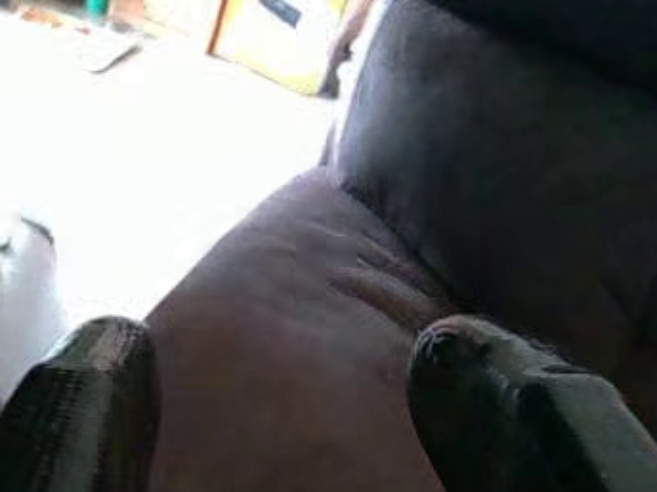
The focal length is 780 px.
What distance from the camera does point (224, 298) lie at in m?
0.515

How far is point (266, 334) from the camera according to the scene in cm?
48.1

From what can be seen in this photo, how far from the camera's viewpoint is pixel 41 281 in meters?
0.977

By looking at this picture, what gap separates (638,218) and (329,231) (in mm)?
249

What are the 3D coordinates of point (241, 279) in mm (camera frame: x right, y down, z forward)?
(-63, 24, 546)

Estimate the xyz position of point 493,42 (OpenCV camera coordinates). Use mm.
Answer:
(134, -168, 666)

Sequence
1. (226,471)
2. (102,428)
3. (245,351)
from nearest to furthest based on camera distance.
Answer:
(102,428) < (226,471) < (245,351)

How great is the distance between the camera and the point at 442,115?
66.6cm

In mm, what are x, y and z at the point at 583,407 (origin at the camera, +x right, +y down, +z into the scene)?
(23, 15, 73)

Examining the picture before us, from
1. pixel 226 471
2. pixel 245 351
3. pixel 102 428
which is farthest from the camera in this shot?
pixel 245 351

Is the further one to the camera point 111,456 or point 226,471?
point 226,471

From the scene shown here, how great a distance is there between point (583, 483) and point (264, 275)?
1.620 ft

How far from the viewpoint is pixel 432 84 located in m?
0.672

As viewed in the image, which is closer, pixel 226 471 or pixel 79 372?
pixel 79 372

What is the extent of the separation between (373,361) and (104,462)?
45.3 centimetres

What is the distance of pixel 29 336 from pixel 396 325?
0.513m

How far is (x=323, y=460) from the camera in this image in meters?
0.403

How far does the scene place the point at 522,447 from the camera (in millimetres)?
74

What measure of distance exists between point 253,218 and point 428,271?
15.7 cm

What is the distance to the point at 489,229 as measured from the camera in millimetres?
658

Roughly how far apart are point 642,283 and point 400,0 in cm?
31.7

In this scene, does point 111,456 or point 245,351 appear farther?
point 245,351

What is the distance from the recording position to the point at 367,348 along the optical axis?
1.707 feet
